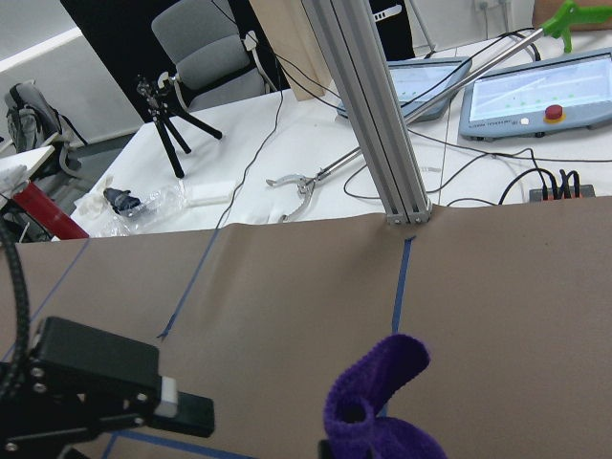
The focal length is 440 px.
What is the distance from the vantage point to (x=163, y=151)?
1.507 metres

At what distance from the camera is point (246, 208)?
1.093m

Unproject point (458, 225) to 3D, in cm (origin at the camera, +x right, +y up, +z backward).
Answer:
(22.6, 0.4, -66.1)

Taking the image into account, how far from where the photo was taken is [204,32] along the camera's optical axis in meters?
2.534

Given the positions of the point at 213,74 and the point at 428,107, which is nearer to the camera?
the point at 428,107

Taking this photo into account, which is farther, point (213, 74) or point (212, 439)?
point (213, 74)

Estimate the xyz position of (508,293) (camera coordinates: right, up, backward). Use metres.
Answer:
(0.254, -0.082, -0.558)

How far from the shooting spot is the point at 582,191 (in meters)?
0.698

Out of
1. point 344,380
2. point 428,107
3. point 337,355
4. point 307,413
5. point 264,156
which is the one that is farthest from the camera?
point 264,156

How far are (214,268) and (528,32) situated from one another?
945 mm

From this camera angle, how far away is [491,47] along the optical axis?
44.97 inches

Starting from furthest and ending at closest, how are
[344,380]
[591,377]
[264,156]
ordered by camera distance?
[264,156] > [591,377] > [344,380]

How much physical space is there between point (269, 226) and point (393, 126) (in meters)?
0.349

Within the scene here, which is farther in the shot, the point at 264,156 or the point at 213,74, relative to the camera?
the point at 213,74

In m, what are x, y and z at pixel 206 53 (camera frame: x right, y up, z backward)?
(-0.588, 1.018, -2.572)

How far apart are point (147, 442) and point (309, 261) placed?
14.06 inches

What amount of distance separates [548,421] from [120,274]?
815mm

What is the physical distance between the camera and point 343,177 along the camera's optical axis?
1022 millimetres

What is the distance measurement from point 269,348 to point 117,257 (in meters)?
0.512

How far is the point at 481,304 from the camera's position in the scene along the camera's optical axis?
0.563m

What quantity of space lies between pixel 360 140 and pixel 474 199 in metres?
0.330

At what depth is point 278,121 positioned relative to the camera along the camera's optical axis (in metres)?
1.320

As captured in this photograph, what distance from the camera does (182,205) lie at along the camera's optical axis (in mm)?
1206
